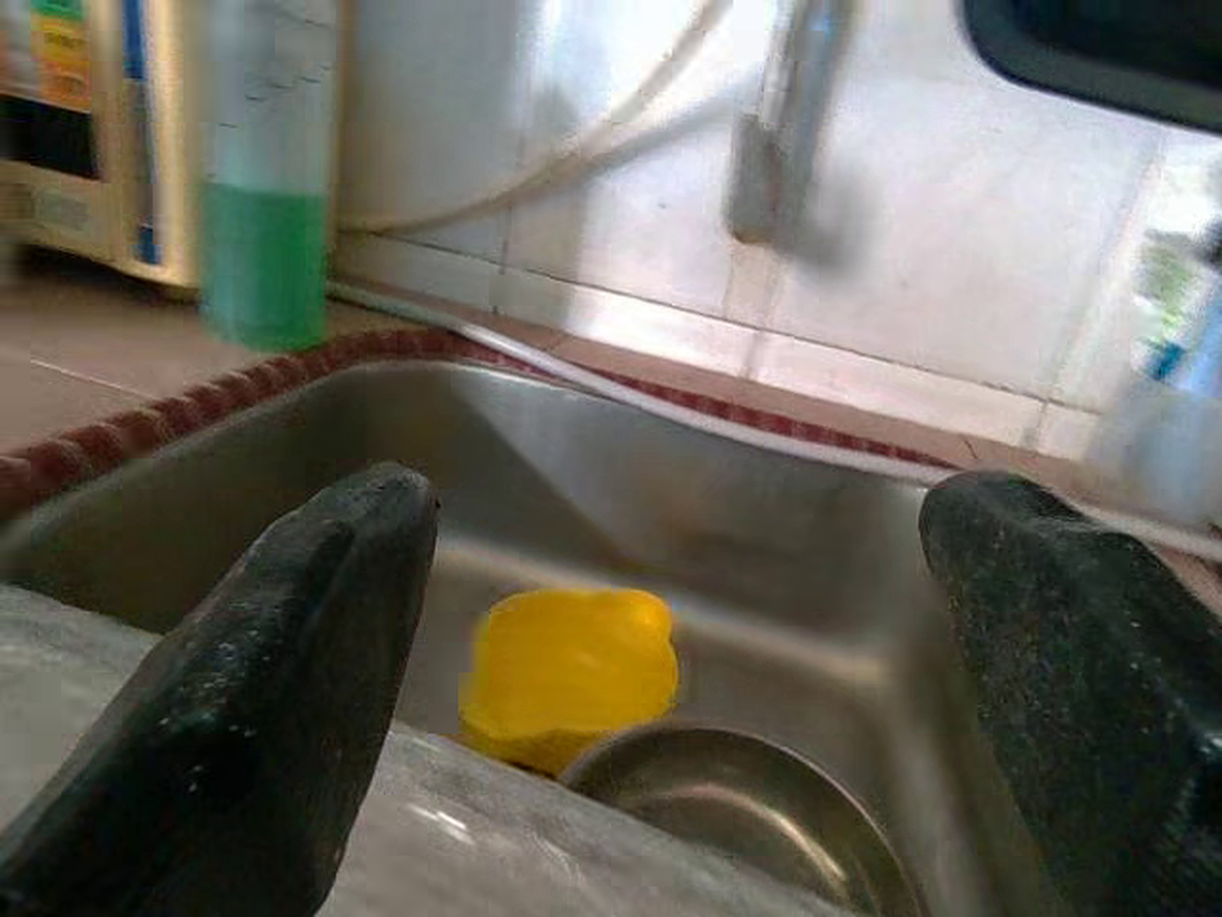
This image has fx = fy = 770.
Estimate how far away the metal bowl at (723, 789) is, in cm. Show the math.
Real span ≈ 14.0 cm
Endpoints: (611, 740), (905, 868)
Apparent span = √((905 - 611)² + (868 - 740)²) = 321 px
Distance = focal length × real span / apparent span = 770 × 14.0 / 321 = 33.6 cm
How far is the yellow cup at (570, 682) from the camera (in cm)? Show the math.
Real span ≈ 10.8 cm
Endpoints: (461, 682), (678, 682)
Apparent span = 678 - 461 = 217 px
Distance = focal length × real span / apparent span = 770 × 10.8 / 217 = 38.3 cm
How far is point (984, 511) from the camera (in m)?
0.087
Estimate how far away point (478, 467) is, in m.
0.486
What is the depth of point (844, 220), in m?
0.481
